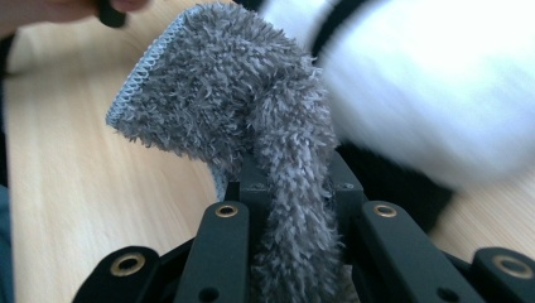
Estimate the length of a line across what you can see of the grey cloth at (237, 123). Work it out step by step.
Physical size ≈ 8.8 cm
Edge pixels: (161, 35), (338, 241)
Apparent size = √((338 − 161)² + (241 − 35)²) = 272 px
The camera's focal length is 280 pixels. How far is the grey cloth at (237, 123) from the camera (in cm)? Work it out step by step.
Depth = focal length × physical size / apparent size = 280 × 8.8 / 272 = 9.1 cm
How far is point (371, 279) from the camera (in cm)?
6.6
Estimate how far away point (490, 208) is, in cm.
17.6
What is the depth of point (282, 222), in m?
0.07
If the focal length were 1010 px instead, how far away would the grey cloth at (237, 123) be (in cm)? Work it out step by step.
Depth = focal length × physical size / apparent size = 1010 × 8.8 / 272 = 32.7 cm
